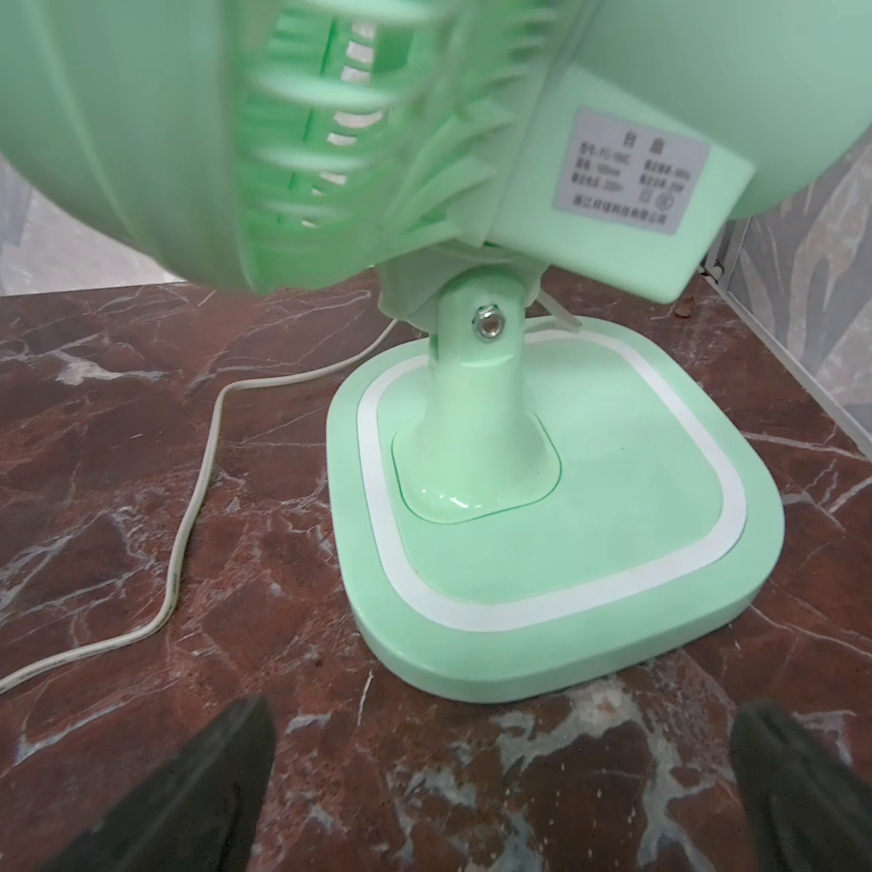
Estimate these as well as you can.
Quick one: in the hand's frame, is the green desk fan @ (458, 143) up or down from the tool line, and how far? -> up by 9.4 cm
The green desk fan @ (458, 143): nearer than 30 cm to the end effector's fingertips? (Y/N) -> Y
